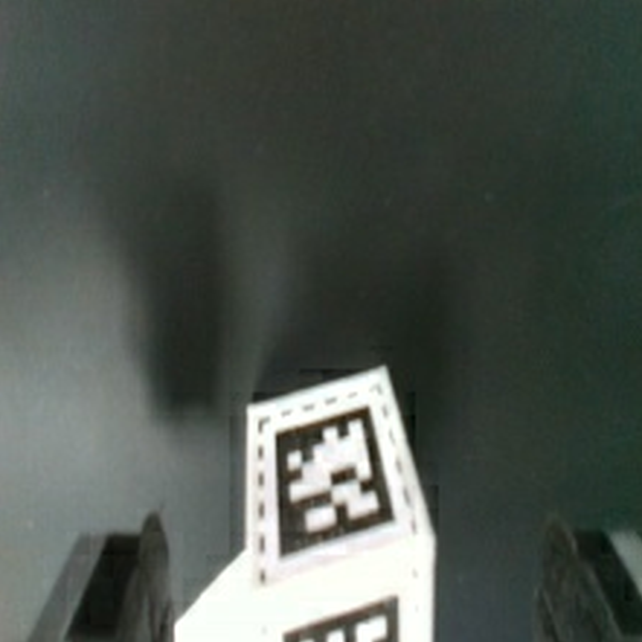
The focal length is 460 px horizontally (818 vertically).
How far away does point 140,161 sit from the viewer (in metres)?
0.082

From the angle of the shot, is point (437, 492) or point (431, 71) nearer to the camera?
point (431, 71)

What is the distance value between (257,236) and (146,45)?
2.6 cm

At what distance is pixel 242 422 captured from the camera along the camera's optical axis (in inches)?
3.91

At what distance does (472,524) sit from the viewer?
0.117 metres

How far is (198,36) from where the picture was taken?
0.077m

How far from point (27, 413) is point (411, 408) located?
8.0cm

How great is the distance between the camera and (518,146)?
0.298 ft

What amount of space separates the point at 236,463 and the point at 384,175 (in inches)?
1.88

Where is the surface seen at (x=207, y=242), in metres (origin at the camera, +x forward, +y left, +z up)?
(0.087, 0.021, 0.008)

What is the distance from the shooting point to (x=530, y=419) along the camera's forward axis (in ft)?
0.362

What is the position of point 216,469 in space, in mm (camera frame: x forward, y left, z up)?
(102, 23, -18)

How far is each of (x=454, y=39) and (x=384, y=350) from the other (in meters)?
0.038

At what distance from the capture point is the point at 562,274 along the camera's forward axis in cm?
10.0

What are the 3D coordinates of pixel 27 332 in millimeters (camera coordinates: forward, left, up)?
(87, 55, -1)

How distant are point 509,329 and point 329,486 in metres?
0.047

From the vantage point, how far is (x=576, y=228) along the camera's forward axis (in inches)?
3.85

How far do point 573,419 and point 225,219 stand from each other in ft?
0.288

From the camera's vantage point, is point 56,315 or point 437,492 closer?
point 56,315

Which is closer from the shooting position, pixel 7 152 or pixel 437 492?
pixel 7 152

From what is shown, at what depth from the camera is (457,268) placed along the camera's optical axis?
9.6 centimetres
